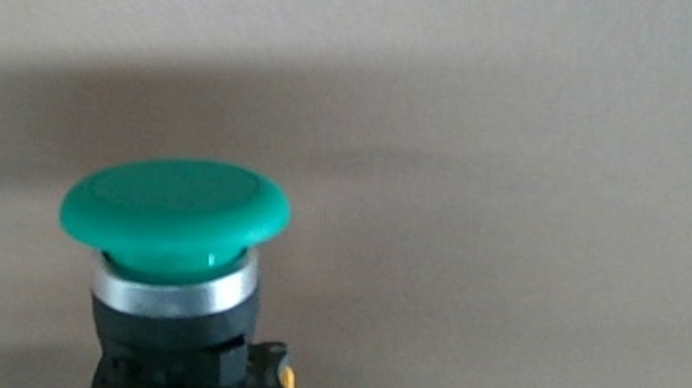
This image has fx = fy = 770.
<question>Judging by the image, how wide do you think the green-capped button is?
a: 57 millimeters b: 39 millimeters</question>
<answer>b</answer>
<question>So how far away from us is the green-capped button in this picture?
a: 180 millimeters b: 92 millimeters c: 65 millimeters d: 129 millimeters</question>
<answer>d</answer>
